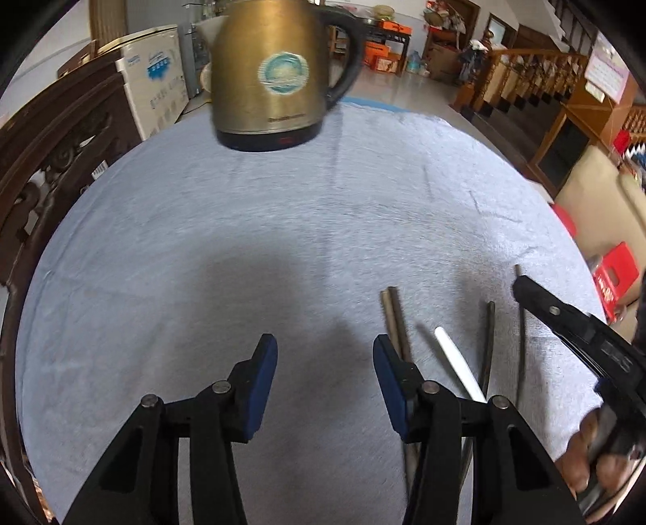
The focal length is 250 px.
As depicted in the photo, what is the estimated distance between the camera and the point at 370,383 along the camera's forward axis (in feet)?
0.507

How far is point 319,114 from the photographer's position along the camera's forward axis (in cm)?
26.6

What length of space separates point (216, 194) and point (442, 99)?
3.291m

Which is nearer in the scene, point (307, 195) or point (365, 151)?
point (307, 195)

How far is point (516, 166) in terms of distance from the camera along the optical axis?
1.556 meters

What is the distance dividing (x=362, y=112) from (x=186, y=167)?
0.973ft

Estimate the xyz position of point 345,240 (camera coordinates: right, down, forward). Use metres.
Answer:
(0.020, -0.032, 0.210)

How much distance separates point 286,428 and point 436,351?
0.120 m

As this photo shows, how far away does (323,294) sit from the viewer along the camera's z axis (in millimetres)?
184

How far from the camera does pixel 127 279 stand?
0.576 ft

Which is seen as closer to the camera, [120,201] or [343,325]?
[343,325]

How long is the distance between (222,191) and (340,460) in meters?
0.259

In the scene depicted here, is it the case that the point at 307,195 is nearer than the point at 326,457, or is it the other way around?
the point at 326,457

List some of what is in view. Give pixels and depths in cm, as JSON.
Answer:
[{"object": "white spoon handle", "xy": [460, 364], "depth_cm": 15.5}, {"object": "brass-coloured kettle", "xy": [268, 76], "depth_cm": 19.6}]

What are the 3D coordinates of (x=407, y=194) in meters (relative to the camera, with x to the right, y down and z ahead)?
(0.093, -0.090, 0.249)

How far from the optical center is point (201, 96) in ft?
5.583

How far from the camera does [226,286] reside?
18.1 cm

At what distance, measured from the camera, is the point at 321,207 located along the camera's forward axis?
22.8cm
